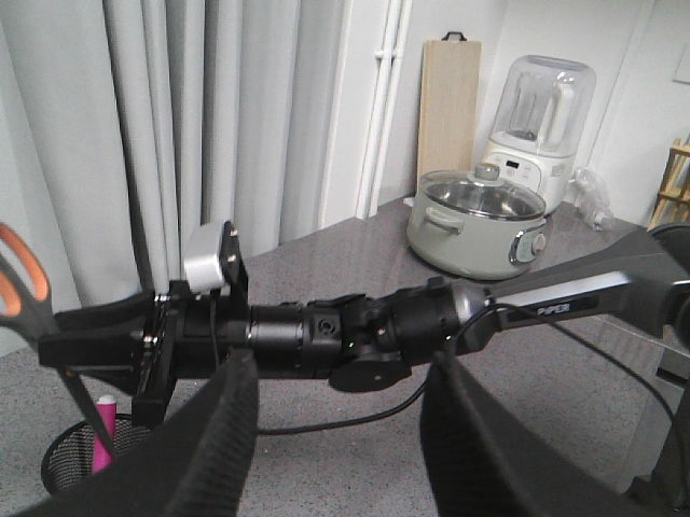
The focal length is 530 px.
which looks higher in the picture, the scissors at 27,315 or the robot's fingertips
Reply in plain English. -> In the picture, the scissors at 27,315 appears higher than the robot's fingertips.
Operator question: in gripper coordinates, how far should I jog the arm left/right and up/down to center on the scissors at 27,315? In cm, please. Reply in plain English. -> It's 19.7 centimeters left and 9.2 centimeters down in the gripper's frame.
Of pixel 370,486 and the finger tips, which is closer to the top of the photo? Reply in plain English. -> The finger tips are closer to the top edge than pixel 370,486.
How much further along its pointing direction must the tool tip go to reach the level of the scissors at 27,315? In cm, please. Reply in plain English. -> Approximately 20.4 centimeters.
